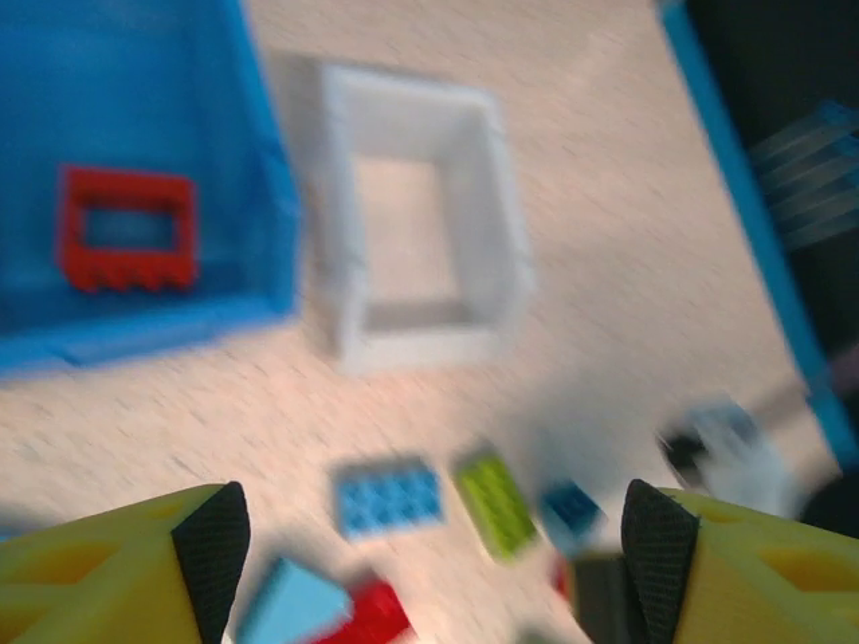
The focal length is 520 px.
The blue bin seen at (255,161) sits 0.214 m from the gripper's fingertips.
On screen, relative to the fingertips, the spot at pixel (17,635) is lower.
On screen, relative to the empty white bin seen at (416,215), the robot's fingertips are lower.
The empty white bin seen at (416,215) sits 0.324 m from the gripper's fingertips.
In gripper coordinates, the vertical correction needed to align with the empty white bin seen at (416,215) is 0.036 m down.
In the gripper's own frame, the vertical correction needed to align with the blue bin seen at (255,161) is 0.027 m up.
